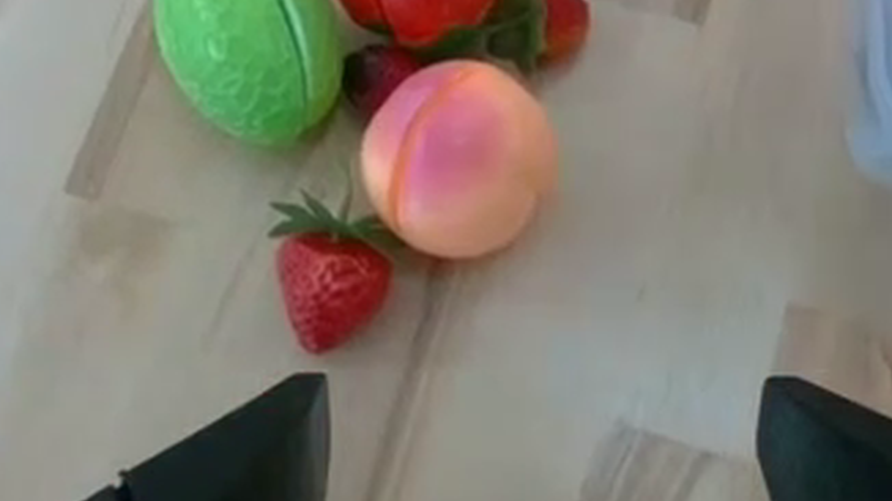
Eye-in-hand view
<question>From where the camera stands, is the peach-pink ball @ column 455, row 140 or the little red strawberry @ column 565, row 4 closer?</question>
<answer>peach-pink ball</answer>
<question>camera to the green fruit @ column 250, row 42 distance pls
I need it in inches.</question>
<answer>9.4</answer>
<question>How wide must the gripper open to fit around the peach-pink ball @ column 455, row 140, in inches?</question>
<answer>2.0</answer>
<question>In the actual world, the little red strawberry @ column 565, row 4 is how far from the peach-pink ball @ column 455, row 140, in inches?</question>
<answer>2.7</answer>
